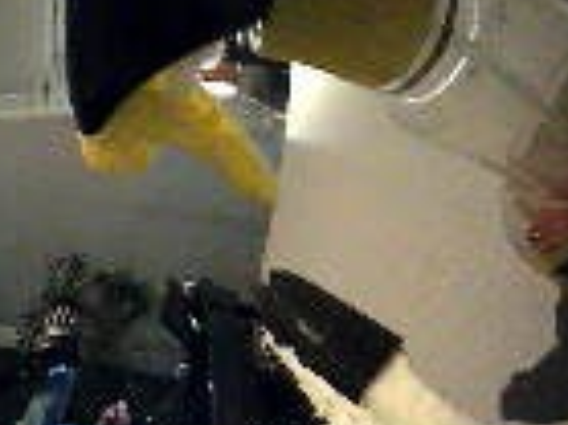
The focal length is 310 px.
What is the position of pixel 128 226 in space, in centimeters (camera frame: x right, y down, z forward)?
(-91.8, 5.3, 176.5)

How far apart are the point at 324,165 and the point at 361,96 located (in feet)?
0.45

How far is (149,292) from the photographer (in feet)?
6.26

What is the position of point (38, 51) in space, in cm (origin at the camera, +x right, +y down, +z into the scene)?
(-233.7, -200.3, 265.6)

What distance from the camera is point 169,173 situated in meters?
1.75

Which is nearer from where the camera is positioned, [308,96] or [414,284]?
[414,284]

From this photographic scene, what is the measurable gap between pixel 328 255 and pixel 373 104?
21.1 cm

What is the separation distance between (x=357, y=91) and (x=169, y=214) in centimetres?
155.5

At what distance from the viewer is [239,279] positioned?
2.02 metres

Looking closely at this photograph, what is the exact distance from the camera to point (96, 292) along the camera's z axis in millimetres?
1810

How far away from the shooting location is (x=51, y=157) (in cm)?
153.6

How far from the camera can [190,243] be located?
188.5 centimetres

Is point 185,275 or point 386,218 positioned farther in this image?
point 185,275

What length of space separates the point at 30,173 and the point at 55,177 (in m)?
0.17

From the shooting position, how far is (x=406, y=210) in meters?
0.33

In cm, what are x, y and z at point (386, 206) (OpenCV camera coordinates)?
(11.1, -1.0, 36.3)

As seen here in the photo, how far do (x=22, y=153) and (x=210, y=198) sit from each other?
1.19 meters

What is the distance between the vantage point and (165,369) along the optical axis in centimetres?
211.2

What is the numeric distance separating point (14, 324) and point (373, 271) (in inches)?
104.22

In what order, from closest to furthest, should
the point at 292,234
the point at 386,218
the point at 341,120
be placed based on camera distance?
the point at 386,218, the point at 341,120, the point at 292,234

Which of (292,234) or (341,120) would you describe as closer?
(341,120)

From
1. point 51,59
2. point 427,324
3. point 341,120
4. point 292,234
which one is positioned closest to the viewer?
point 427,324

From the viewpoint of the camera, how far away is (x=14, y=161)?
1.47m
